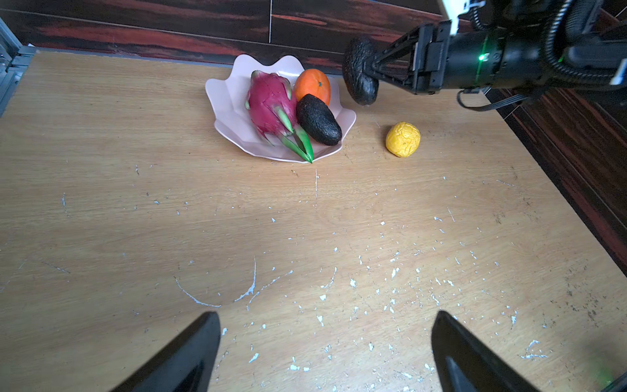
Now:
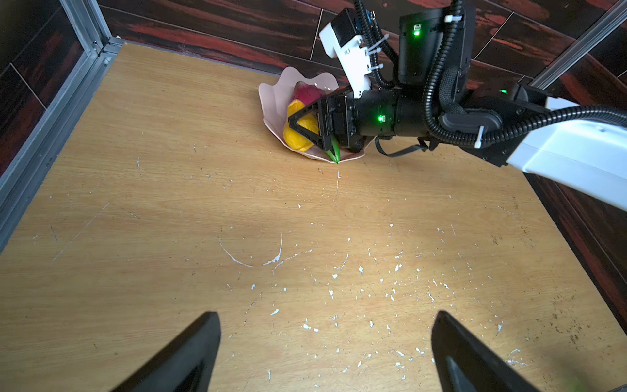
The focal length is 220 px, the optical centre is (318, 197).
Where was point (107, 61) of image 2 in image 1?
[18, 77]
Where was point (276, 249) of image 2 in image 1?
[248, 278]
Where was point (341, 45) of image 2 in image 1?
moved
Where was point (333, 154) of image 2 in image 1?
[304, 152]
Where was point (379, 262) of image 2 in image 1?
[373, 270]
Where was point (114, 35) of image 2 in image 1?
[24, 44]
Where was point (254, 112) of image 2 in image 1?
[209, 115]
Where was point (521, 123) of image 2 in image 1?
moved
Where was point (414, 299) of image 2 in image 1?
[417, 306]
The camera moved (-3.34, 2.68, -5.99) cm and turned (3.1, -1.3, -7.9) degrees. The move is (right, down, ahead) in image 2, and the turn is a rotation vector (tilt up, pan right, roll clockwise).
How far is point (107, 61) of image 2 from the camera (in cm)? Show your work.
Match in image 1: (18, 77)
Lens distortion: small, but non-square pixels can throw off triangulation
Estimated depth ≈ 44.2 cm
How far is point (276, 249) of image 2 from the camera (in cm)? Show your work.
Match in image 1: (248, 278)
Lens distortion: small
Without the rotation = (248, 278) rotated by (-3.1, 1.3, 7.9) degrees = (241, 281)
Disparity in x = 241 - 276 = -35 px
Pixels from centre = 241 - 318 = -77 px
Depth = (focal length × move right - pixels from centre × move ahead) / disparity = (220 × (-3.34) - (-77) × (-5.99)) / (-35) = (-734.8 - 461.23) / (-35) = -1196.03 / (-35) = 34.2 cm
